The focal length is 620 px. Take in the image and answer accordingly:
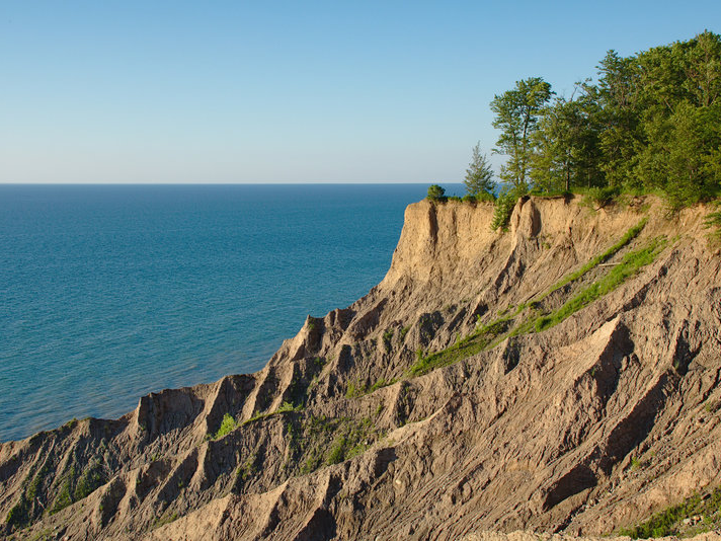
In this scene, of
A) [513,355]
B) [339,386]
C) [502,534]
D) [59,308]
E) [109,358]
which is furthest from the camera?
[59,308]

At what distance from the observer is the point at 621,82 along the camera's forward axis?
5423cm

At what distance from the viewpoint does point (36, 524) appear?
105 ft

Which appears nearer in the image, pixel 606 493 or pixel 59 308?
pixel 606 493

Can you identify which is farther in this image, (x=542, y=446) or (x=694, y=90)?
(x=694, y=90)

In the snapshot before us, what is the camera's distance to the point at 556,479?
23.0 meters

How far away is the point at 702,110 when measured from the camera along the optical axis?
35.3 meters

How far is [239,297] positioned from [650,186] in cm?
5033

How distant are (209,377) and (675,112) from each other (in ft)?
128

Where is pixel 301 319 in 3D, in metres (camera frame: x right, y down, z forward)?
(-6.23, 5.17, 65.38)

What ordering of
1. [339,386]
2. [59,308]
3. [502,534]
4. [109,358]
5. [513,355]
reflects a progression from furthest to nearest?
1. [59,308]
2. [109,358]
3. [339,386]
4. [513,355]
5. [502,534]

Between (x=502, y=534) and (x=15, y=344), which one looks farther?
(x=15, y=344)

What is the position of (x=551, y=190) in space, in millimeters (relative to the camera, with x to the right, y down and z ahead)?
(13171, -5483, 43100)

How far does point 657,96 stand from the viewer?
138ft

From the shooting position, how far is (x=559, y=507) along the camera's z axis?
22.4 meters

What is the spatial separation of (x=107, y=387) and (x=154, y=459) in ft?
54.2

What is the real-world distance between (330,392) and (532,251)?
15446 mm

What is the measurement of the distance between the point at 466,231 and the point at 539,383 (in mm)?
18554

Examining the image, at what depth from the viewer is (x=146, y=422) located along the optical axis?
36.5 metres

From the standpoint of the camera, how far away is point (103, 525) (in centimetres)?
3042

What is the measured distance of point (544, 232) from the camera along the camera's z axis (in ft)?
130

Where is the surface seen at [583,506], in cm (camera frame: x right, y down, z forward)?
(797, 840, 2230)

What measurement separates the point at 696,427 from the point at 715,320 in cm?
517
